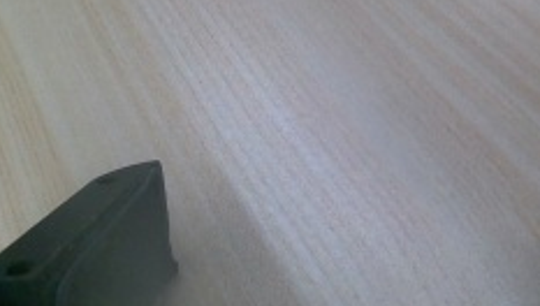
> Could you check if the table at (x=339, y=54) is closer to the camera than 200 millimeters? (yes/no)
Yes
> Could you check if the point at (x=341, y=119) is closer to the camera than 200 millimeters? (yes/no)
Yes
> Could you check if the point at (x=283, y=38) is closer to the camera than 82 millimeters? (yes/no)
No
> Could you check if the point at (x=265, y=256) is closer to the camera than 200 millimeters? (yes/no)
Yes
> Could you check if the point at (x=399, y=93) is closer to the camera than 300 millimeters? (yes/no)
Yes
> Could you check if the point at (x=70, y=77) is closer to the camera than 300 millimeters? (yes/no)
Yes
